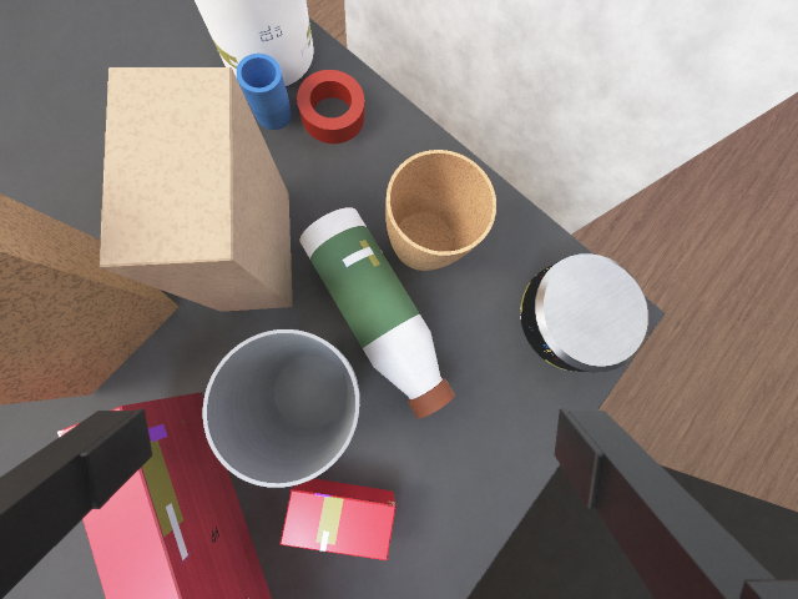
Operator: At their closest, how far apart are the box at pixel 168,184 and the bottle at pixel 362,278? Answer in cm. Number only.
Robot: 1
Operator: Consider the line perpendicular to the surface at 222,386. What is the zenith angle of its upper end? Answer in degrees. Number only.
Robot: 89
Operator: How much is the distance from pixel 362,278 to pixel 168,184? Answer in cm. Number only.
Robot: 12
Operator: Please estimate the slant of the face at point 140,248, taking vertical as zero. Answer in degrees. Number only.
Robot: 90
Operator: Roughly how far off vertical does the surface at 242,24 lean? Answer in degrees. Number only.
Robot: 0
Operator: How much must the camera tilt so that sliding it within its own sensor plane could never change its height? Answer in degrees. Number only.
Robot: 11
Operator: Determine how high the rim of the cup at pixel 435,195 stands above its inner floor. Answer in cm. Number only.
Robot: 7
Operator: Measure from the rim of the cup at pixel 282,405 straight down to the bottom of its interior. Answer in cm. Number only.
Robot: 9
